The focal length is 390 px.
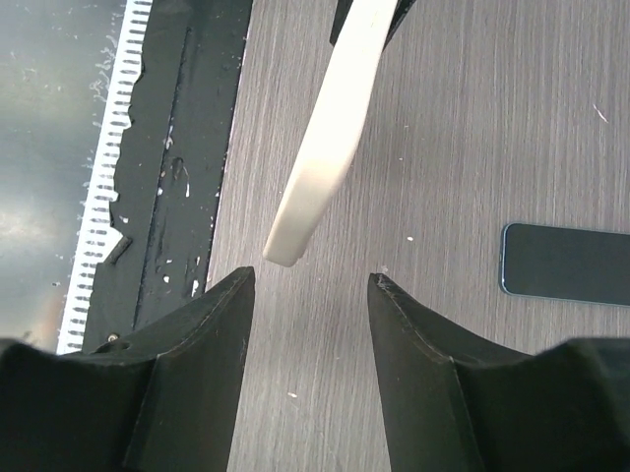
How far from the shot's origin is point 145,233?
369mm

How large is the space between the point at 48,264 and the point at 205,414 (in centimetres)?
36.2

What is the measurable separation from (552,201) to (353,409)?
0.927ft

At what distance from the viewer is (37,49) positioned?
38.7 cm

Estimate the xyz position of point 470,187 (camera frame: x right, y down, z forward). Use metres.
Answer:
(0.153, -0.048, 0.382)

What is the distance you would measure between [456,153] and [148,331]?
363 mm

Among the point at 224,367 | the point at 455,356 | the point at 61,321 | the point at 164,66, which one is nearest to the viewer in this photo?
the point at 455,356

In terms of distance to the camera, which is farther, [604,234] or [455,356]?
[604,234]

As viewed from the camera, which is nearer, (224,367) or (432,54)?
(224,367)

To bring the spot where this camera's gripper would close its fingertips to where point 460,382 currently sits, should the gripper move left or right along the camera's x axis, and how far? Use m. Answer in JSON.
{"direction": "right", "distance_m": 0.024}

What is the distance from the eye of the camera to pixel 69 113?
0.380m

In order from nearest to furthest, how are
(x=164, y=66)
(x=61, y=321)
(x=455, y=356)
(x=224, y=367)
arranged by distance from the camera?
(x=455, y=356) → (x=224, y=367) → (x=61, y=321) → (x=164, y=66)

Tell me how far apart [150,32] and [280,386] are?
0.376 m

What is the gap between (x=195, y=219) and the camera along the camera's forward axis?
0.374 metres

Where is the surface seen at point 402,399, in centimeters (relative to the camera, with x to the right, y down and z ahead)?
(2.1, 4.1, 9.5)

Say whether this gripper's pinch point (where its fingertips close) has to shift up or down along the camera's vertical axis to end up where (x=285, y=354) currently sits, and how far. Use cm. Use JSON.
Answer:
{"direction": "down", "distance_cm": 9.4}

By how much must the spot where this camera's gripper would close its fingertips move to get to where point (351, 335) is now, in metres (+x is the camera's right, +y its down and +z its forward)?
(0.036, 0.077, 0.215)

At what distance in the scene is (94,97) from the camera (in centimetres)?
38.3

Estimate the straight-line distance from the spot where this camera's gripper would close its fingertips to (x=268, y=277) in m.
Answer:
0.225

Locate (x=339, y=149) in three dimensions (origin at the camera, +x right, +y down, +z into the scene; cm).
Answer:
(0.5, -2.0, 9.1)

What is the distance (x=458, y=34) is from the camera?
1.311 feet

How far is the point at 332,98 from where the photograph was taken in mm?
90

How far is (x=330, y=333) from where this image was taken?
36.4cm

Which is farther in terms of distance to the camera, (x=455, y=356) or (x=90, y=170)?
(x=90, y=170)

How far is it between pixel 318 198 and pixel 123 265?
32.6 cm

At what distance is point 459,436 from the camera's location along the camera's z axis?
6.2cm

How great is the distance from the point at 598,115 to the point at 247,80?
36.2 centimetres
